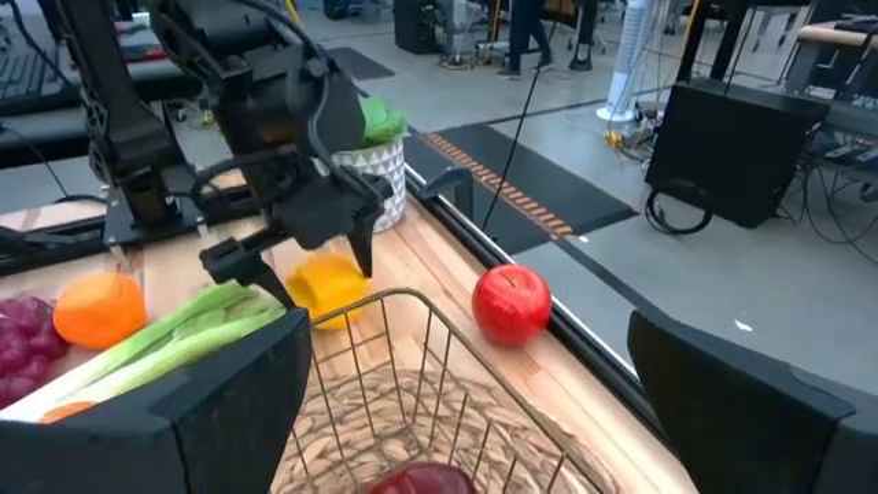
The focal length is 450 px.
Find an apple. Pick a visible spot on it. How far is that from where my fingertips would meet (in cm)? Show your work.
Where the fingertips would meet: pixel (477, 325), depth ≈ 10.9 cm
Apple: pixel (511, 294), depth ≈ 43.1 cm
Forward = object depth - fingertip depth = 43.1 - 10.9 = 32.2 cm
Right of the fingertips ≈ 6.3 cm
Down from the fingertips ≈ 2.4 cm
Distance = √(forward² + right² + down²) = √(32.2² + 6.3² + 2.4²) = 32.9 cm
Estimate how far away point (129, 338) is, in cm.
41.6
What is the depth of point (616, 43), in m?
4.974
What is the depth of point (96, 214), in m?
0.652
